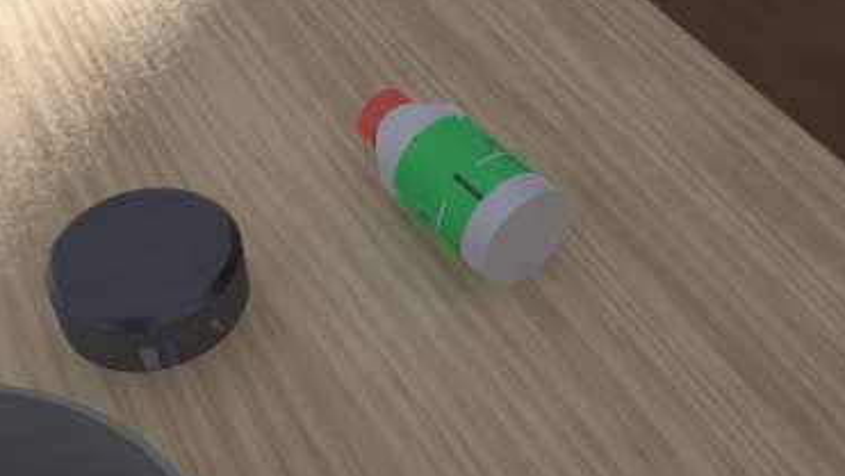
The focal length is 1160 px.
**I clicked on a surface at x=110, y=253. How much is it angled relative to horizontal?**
0°

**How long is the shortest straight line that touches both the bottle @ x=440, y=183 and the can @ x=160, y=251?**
73 millimeters

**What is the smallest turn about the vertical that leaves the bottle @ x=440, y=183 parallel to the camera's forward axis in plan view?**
36°

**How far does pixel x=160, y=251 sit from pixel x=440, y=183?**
126 millimeters

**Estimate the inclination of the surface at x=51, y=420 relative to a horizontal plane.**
90°

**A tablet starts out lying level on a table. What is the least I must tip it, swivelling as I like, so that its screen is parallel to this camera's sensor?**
43°

